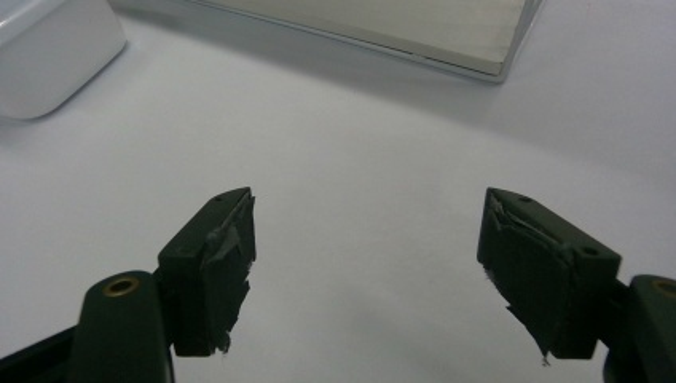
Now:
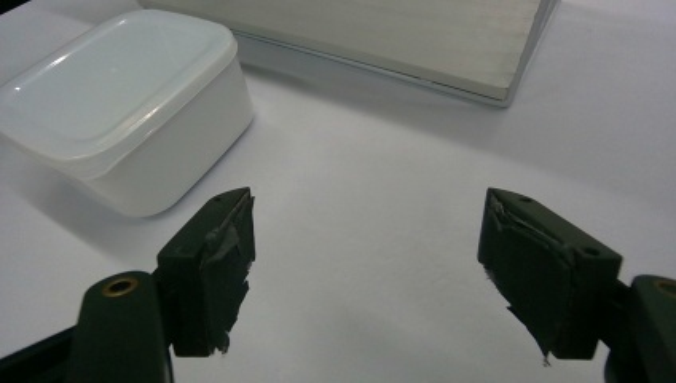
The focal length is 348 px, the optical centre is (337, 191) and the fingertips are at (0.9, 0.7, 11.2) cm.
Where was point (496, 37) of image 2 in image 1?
[491, 10]
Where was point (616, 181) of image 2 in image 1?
[613, 158]
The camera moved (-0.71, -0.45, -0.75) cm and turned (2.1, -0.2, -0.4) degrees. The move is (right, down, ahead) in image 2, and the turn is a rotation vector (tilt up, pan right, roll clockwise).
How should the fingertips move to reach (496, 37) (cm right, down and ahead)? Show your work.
Same point in image 1: (491, 10)
Lens distortion: small, but the shift is too small to rely on once the turn is undone
Estimated depth: about 25.9 cm
Right of the camera: about 12.0 cm
Down from the camera: about -11.5 cm
Offset = (right, down, depth) - fingertips = (12.0, -11.5, 25.9) - (0.9, 0.7, 11.2) = (11.1, -12.2, 14.7) cm
Between the fingers? no
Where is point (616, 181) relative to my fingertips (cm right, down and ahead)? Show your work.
Same point in image 1: (613, 158)
Lens distortion: small
Corrected for the turn = (613, 158) rotated by (-2.1, 0.2, 0.4) degrees = (614, 173)
Parallax in y = 173 - 181 = -8 px, too small to triangulate
Estimated depth: about 19.5 cm
Right of the camera: about 15.8 cm
Down from the camera: about -0.6 cm
Offset = (right, down, depth) - fingertips = (15.8, -0.6, 19.5) - (0.9, 0.7, 11.2) = (14.9, -1.3, 8.3) cm
Between the fingers? no
